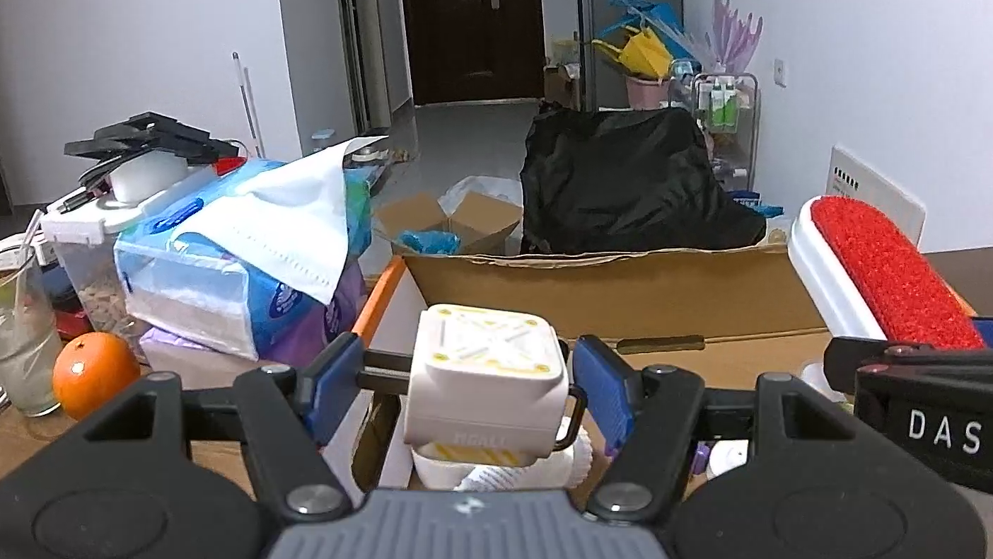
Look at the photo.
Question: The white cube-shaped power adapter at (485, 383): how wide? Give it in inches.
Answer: approximately 1.6 inches

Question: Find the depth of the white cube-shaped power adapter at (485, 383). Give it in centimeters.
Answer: approximately 12.5 centimeters

